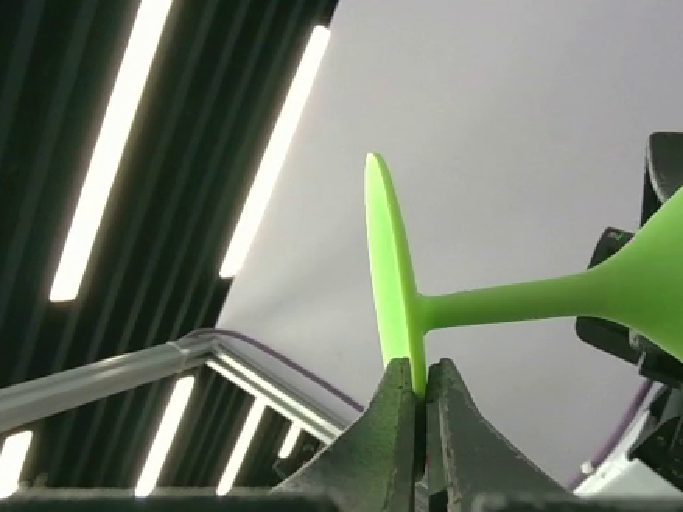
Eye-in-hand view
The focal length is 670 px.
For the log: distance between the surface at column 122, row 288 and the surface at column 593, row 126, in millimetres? The estimated distance from the surface at column 593, row 126 to the surface at column 122, row 288 is 2155 millimetres.
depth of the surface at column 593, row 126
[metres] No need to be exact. The surface at column 593, row 126 has a depth from the camera of 0.74 metres.
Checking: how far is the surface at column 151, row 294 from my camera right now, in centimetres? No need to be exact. From the lens, the surface at column 151, row 294 is about 273 centimetres away.
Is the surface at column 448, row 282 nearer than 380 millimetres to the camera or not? no
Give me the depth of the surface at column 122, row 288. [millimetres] The estimated depth of the surface at column 122, row 288 from the camera is 2584 millimetres.
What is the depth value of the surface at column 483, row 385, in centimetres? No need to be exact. From the viewpoint of this photo, the surface at column 483, row 385 is 81 centimetres away.
